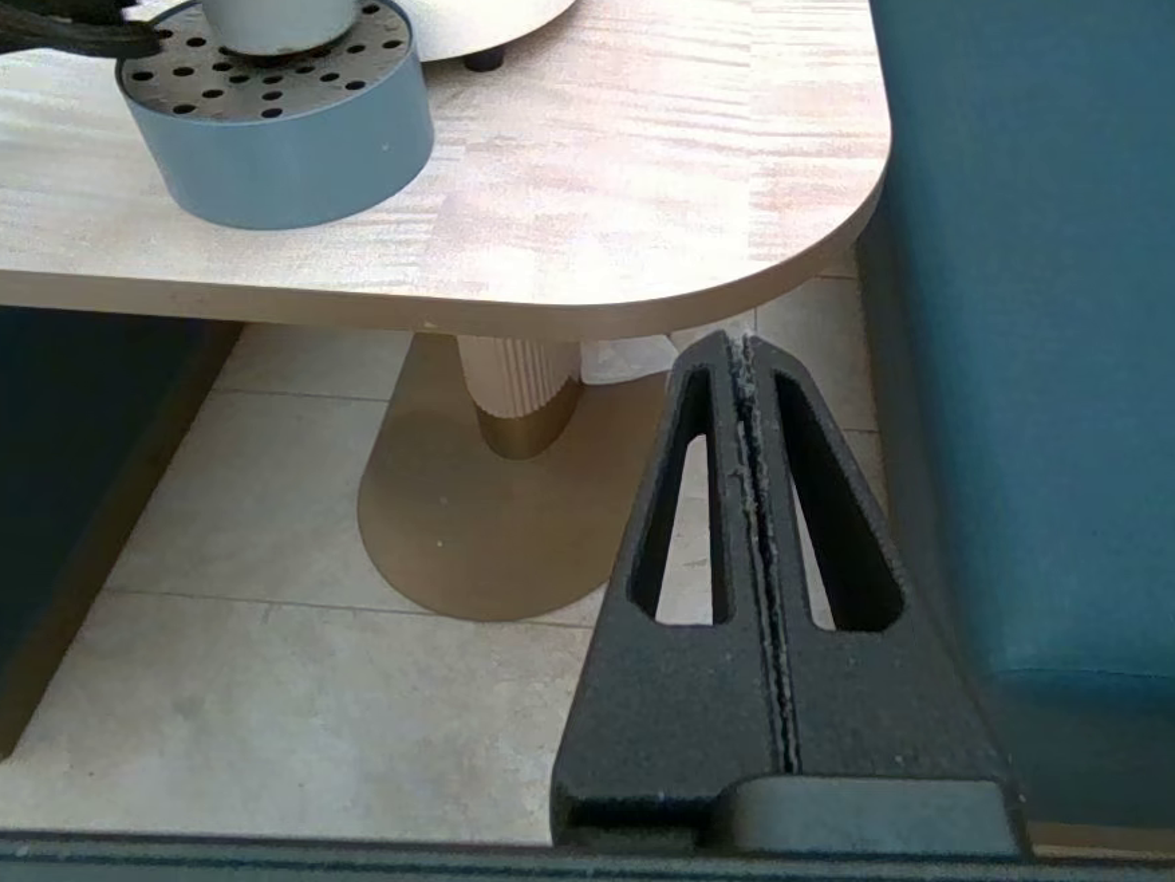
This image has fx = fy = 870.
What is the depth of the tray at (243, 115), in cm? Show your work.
Actual size ≈ 11.4 cm
Opposite edges: (134, 121), (427, 105)
Apparent size = √((427 - 134)² + (121 - 105)²) = 293 px
Depth = focal length × actual size / apparent size = 870 × 11.4 / 293 = 33.8 cm
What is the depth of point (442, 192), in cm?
38.0
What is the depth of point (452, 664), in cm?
101.6
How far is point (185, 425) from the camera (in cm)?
120.8
